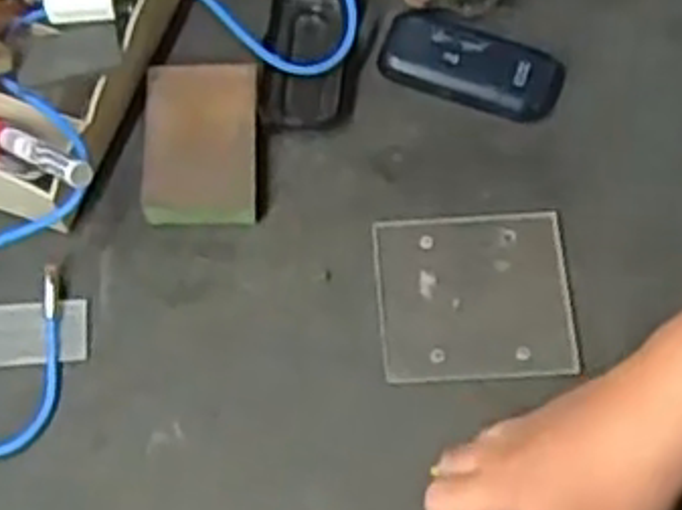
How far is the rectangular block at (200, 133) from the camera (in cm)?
74.9
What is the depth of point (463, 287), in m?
0.716
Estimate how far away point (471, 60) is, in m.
0.760
